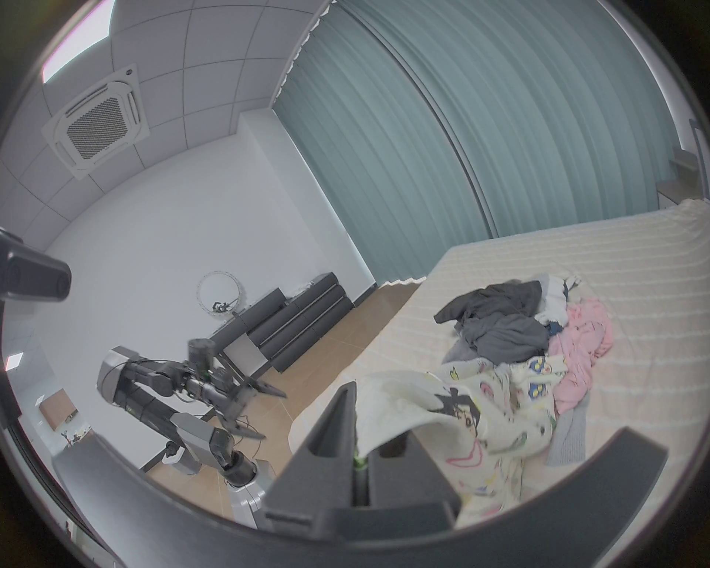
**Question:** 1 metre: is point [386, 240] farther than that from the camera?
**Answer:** Yes

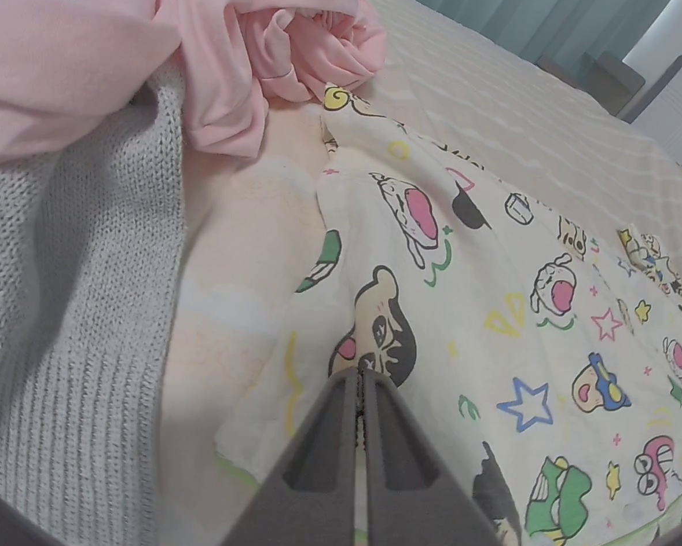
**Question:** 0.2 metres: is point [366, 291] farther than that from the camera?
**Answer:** No

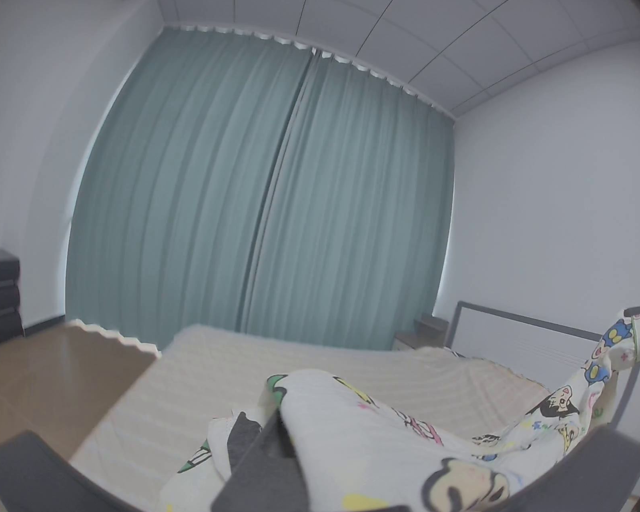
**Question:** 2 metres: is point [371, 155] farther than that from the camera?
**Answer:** No

